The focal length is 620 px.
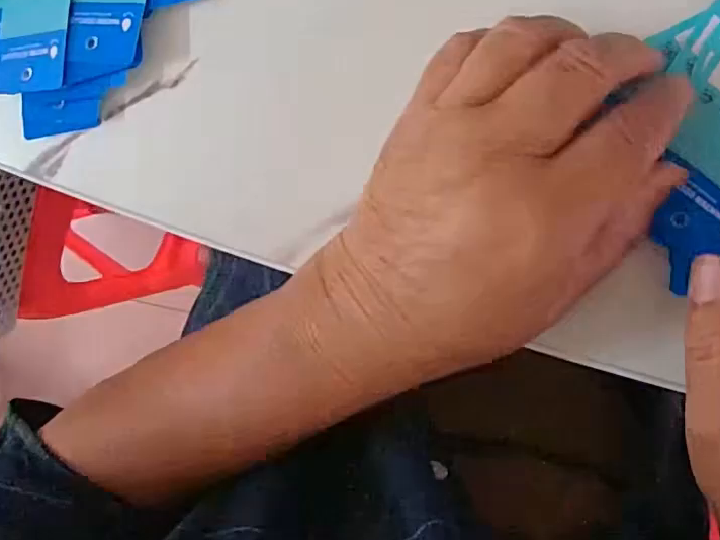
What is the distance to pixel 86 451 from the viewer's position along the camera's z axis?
0.242 meters

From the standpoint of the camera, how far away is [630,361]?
0.218 m

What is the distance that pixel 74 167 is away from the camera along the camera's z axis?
26.7 centimetres

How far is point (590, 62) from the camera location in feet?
0.532

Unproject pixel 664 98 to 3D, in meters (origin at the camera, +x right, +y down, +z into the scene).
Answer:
(0.096, -0.054, 0.175)

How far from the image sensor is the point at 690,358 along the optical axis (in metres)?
0.181

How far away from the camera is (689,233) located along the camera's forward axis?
0.199 metres

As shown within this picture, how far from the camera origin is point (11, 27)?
0.803 feet

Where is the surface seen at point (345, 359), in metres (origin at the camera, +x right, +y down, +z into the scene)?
(-0.005, 0.029, 0.201)

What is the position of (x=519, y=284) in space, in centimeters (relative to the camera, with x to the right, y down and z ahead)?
(4.6, 0.4, 17.5)

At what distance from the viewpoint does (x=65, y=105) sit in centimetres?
25.3

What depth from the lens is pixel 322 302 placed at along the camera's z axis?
207 mm
